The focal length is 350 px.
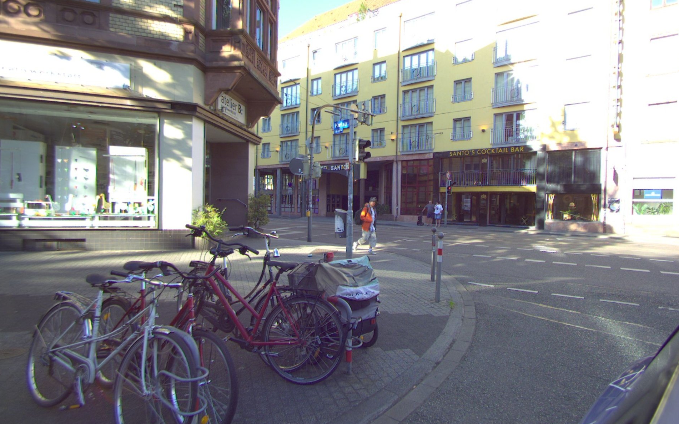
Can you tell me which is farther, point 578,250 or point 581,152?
point 581,152

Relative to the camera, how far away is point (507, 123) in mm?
28032

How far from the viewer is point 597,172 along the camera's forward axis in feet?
70.3

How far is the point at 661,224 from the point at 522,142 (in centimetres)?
846

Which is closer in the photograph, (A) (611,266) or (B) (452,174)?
(A) (611,266)

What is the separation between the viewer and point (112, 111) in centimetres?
907

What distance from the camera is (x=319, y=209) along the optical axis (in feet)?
123

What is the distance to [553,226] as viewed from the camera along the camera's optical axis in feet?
74.0

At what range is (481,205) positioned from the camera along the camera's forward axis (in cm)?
2741

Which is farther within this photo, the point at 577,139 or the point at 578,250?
the point at 577,139

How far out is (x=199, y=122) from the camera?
8.96 m

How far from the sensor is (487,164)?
24738 millimetres

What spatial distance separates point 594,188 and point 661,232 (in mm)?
3835

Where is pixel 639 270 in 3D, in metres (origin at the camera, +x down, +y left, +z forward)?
(1.26, -6.67, 7.96)

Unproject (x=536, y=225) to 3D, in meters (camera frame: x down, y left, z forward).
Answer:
(0.85, -12.79, 23.13)

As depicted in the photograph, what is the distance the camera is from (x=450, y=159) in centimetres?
2676

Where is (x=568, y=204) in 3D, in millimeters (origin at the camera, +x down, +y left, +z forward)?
(-549, -16254, 25275)

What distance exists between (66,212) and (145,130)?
9.62ft

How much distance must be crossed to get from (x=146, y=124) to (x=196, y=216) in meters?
3.87

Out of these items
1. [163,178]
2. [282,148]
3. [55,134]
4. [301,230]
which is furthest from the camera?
[282,148]

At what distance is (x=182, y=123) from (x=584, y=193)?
26.4m

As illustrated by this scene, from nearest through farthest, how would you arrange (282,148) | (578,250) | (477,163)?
(578,250) → (477,163) → (282,148)

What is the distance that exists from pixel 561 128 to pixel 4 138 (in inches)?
1033
